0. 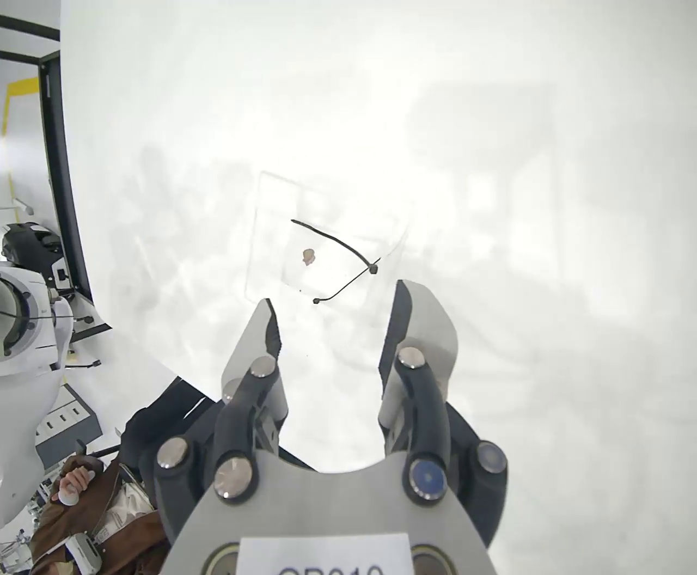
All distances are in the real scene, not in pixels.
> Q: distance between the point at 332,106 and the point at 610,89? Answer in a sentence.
The direct distance between the point at 332,106 and the point at 610,89 works out to 15.3 cm.
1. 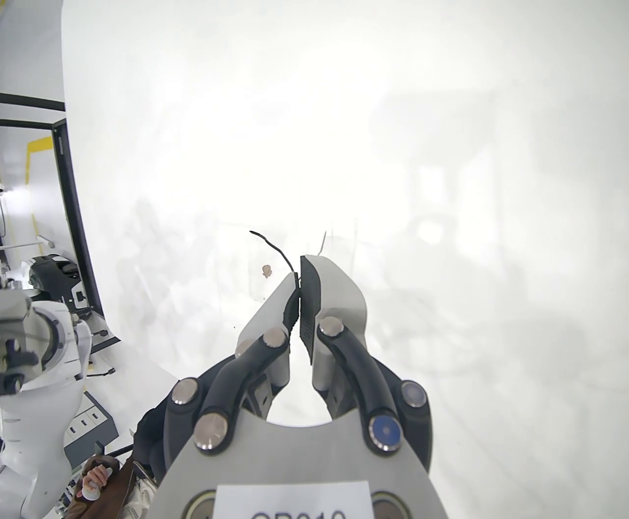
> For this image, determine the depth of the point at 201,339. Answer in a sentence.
In this image, the depth of the point at 201,339 is roughly 32.2 cm.
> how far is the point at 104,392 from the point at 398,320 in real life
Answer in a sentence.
Between the point at 398,320 and the point at 104,392, the distance is 312.7 cm.
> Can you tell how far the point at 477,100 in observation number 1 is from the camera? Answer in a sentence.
The distance between the lens and the point at 477,100 in observation number 1 is 13.5 cm.
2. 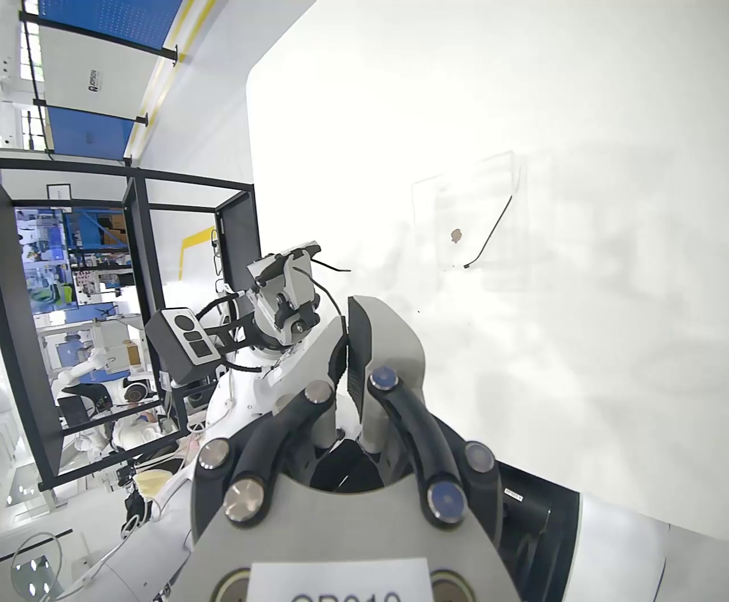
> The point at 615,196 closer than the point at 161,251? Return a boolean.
True
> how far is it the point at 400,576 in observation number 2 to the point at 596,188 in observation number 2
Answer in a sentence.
The actual distance between the point at 400,576 in observation number 2 and the point at 596,188 in observation number 2 is close to 27.9 cm.
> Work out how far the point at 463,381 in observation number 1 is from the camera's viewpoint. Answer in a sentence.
The camera's distance to the point at 463,381 in observation number 1 comes out to 17.6 cm.
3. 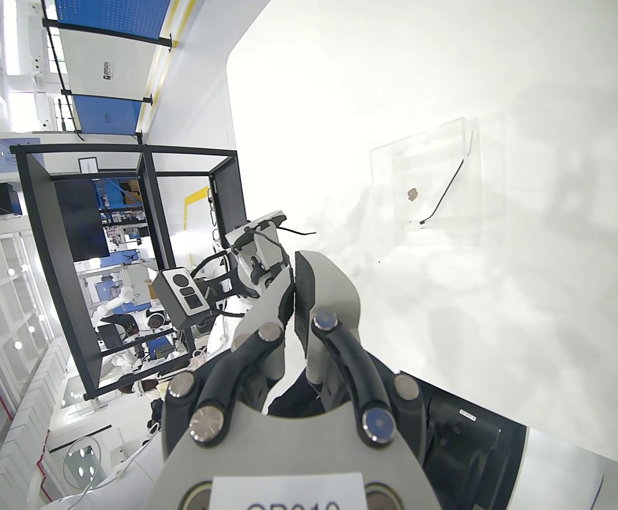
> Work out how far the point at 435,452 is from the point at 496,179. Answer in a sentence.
Measured point to point, the point at 435,452 and the point at 496,179 are 63.2 cm apart.
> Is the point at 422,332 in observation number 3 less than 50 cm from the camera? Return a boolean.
True
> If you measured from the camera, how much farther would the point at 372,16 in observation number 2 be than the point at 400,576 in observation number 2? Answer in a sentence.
From the viewpoint, the point at 372,16 in observation number 2 is farther than the point at 400,576 in observation number 2 by approximately 28.6 cm.
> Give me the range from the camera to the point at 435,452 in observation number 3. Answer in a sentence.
Measured from the camera, the point at 435,452 in observation number 3 is 50.2 cm away.
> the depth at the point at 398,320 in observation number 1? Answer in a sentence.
As far as I can tell, the point at 398,320 in observation number 1 is 19.0 cm from the camera.
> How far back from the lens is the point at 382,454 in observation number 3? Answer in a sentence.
As far as I can tell, the point at 382,454 in observation number 3 is 5.2 cm from the camera.
